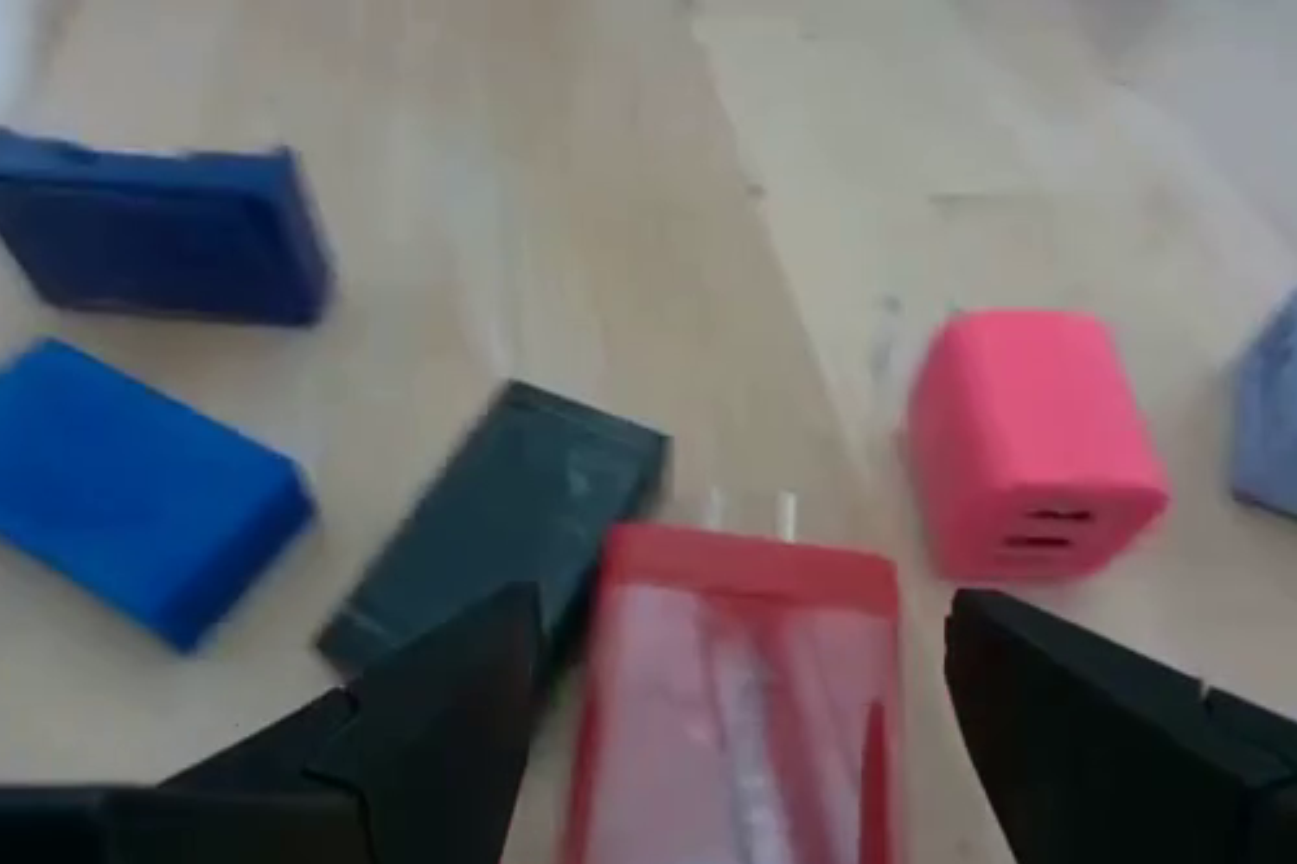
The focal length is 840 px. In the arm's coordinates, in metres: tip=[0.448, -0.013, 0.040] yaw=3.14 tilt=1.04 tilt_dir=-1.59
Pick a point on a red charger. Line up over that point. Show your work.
Red charger: at (719, 714)
Spot straight below the gripper: (733, 643)
Gap right in the picture ≈ -0.003 m
Gap up in the picture ≈ -0.010 m
Picture right, in the arm's axes = (cos(yaw), sin(yaw)) = (cos(3.14), sin(3.14)) = (-1.000, 0.002)
Picture up, in the arm's axes = (-sin(yaw), cos(yaw)) = (-0.002, -1.000)
Move = gap right × picture right + gap up × picture up = -0.003 × (-1.000, 0.002) + (-0.010) × (-0.002, -1.000) = (0.003, 0.010) m
New position = tip + move = (0.448, -0.013) + (0.003, 0.010) = (0.451, -0.003) m
Length of the move = √(0.003² + 0.010²) = 0.010 m
Lined up before the move (within 0.02 m)? 0.010 < 0.02, so yes
